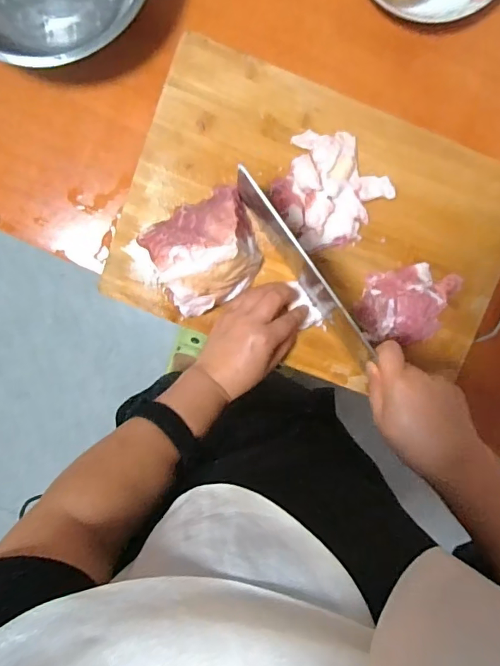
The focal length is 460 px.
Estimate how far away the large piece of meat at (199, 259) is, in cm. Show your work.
Edge pixels: (157, 280), (253, 230)
Physical size ≈ 10.7 cm
Size in pixels = sqrt((253 - 157)^2 + (280 - 230)^2) = 108 px
Distance from the camera = focal length * physical size / size in pixels = 460 * 10.7 / 108 = 45.6 cm
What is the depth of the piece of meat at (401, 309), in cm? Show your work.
Edge pixels: (354, 315), (461, 280)
Physical size ≈ 11.8 cm
Size in pixels = sqrt((461 - 354)^2 + (315 - 280)^2) = 113 px
Distance from the camera = focal length * physical size / size in pixels = 460 * 11.8 / 113 = 48.0 cm
